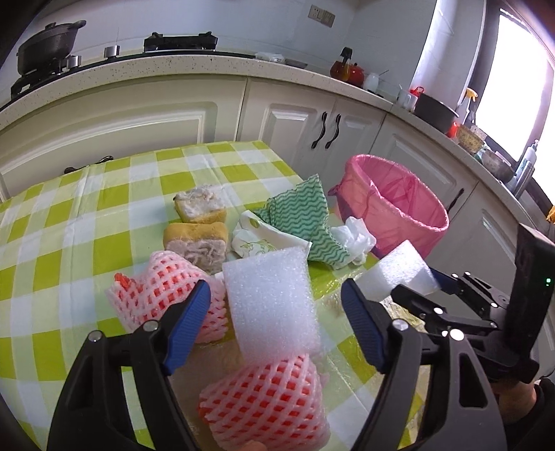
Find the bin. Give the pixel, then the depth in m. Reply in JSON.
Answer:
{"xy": [360, 194], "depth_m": 0.326}

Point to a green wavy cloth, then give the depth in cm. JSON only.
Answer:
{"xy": [301, 215], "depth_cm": 25.3}

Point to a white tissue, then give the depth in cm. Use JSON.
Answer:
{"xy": [353, 239], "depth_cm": 24.9}

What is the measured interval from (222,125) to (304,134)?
26.1 cm

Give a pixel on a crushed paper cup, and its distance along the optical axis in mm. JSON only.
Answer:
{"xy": [256, 239], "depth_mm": 238}

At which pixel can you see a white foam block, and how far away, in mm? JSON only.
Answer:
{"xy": [273, 305], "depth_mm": 122}

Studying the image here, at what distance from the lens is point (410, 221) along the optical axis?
0.905 ft

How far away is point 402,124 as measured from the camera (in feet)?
2.128

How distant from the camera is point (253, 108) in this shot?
45.6cm

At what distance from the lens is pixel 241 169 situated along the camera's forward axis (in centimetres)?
39.1

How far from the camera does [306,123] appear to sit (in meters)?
0.572

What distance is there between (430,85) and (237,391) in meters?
1.464

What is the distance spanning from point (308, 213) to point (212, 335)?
16.8 cm

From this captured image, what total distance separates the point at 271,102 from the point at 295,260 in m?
0.475

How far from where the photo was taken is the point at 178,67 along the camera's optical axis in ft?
0.910

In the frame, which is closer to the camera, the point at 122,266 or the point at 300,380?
the point at 300,380

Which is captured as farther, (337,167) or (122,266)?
(337,167)

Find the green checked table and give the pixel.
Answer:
(86,226)

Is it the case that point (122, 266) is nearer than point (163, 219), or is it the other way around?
point (122, 266)

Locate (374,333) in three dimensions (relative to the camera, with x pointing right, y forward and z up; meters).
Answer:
(0.039, 0.072, -0.042)

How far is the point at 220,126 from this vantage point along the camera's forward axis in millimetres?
449

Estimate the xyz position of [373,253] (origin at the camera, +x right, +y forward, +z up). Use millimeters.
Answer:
(163, 335, -41)

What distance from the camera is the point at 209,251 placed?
0.203m
